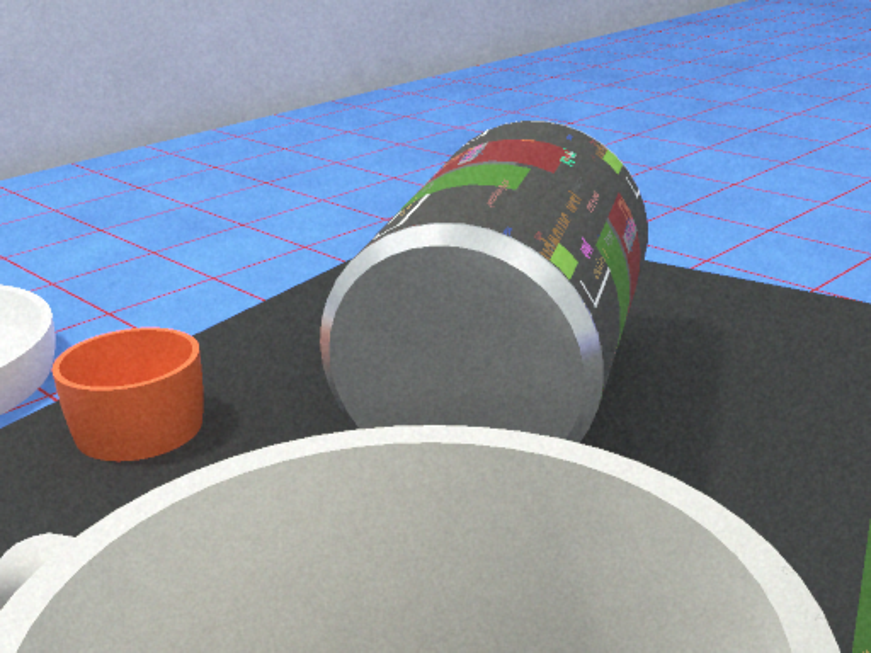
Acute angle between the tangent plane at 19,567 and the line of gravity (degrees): 35
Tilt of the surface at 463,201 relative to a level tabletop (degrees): 2
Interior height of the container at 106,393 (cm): 2.0
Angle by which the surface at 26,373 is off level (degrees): 83
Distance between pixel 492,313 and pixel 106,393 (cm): 11.3
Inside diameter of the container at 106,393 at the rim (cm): 3.8
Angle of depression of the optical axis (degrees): 24
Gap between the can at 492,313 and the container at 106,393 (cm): 4.7
